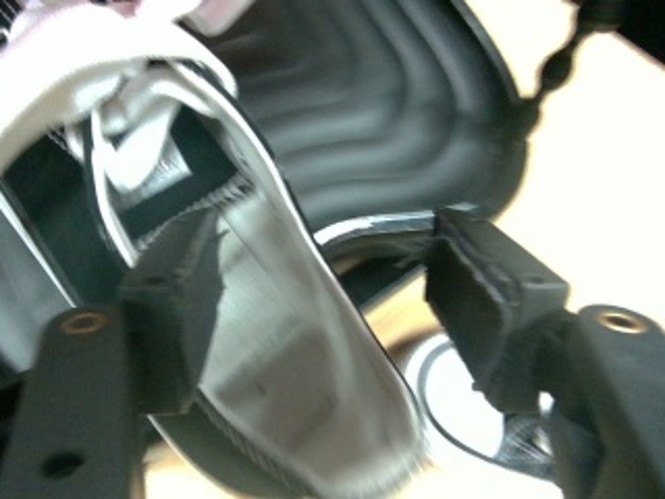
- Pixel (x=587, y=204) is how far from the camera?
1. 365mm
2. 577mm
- 1.
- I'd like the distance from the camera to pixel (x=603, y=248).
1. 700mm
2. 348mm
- 2.
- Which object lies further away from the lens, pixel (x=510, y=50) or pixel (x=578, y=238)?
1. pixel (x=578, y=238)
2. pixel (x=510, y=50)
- 2.
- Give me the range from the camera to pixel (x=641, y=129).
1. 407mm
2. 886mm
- 1.
